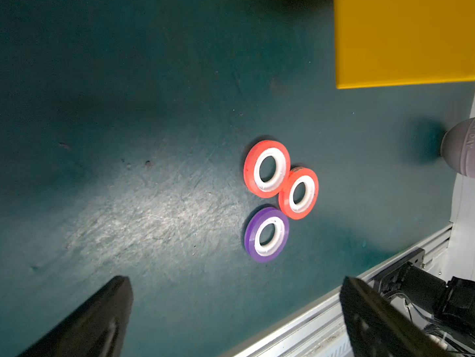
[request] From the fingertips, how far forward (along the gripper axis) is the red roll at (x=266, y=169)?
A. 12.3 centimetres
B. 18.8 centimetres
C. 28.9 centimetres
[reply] A
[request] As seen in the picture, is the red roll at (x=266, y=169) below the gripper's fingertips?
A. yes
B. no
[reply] B
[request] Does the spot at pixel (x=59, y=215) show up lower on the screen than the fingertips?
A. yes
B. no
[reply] B
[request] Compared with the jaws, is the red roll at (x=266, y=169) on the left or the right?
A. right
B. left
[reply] A
